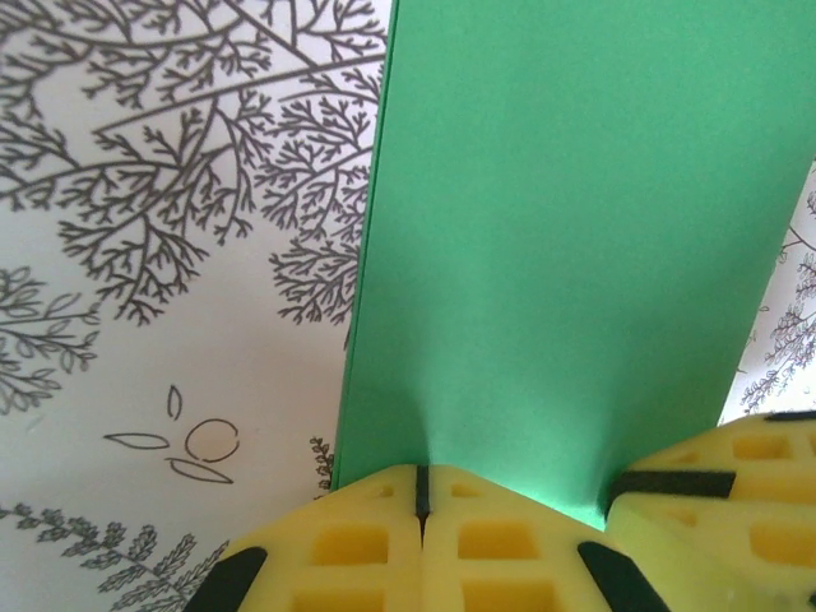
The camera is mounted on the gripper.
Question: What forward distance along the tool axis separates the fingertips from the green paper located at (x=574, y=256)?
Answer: Approx. 0.6 inches.

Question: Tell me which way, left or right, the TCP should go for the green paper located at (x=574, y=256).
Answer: My answer: right.

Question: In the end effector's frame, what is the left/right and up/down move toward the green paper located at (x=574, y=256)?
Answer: It's 1.1 inches right and 1.6 inches up.

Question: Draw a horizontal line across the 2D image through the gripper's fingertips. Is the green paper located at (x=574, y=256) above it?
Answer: Yes.

